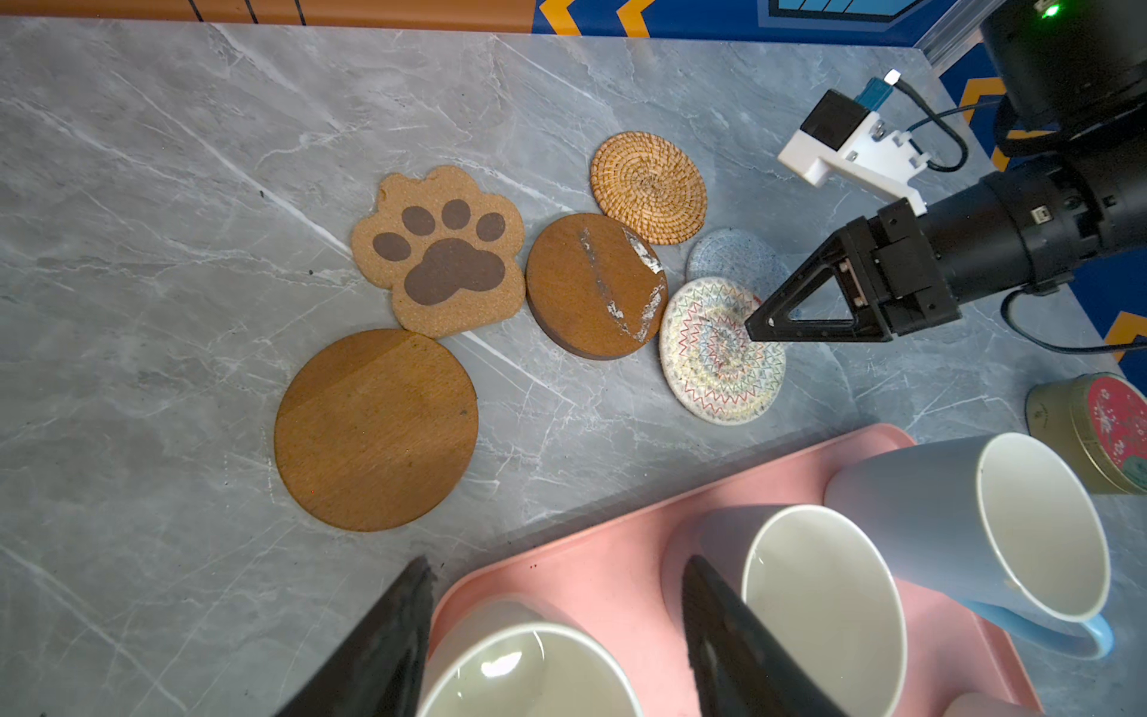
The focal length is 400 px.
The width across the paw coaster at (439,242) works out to 11.3cm.
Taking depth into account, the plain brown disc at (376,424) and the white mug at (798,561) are 25.6cm apart.
